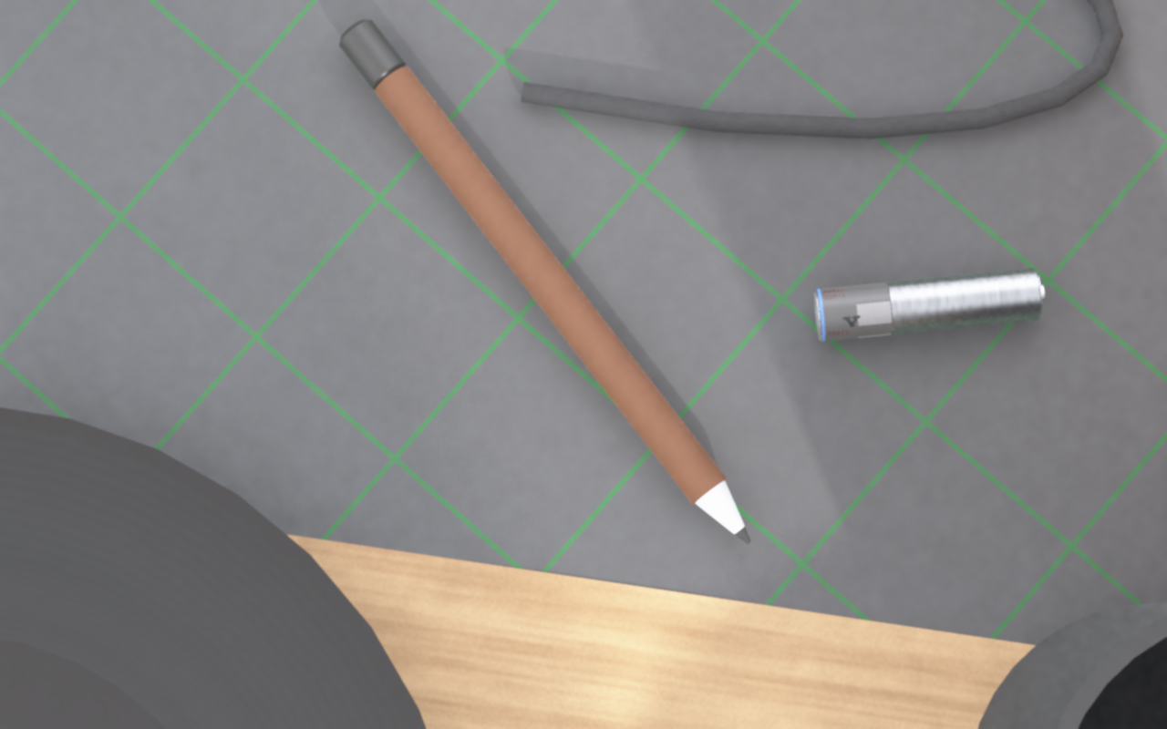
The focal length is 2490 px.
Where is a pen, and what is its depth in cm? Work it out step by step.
Location: (542, 273)
Edges: (350, 26), (749, 542)
Size in pixels = sqrt((749 - 350)^2 + (542 - 26)^2) = 652 px
Actual size: about 13.1 cm
Distance from the camera = focal length * actual size / size in pixels = 2490 * 13.1 / 652 = 50.0 cm
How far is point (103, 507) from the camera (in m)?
0.49
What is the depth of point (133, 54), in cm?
51.4
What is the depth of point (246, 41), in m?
0.51
